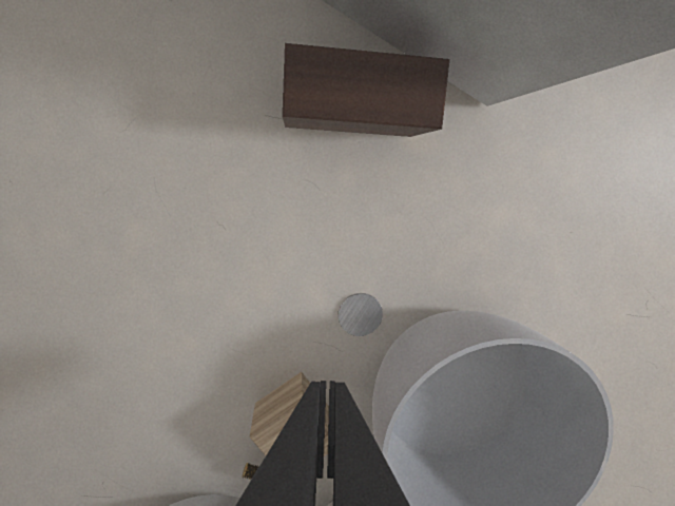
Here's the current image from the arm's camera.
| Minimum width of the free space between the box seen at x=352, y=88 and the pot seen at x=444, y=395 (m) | 0.09 |
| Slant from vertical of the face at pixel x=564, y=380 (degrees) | 6 |
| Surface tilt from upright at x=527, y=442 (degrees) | 13 |
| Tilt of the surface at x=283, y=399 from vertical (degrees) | 0 |
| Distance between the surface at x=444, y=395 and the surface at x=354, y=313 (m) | 0.07 |
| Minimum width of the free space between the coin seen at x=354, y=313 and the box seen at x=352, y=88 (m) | 0.08 |
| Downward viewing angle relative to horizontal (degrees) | 77 |
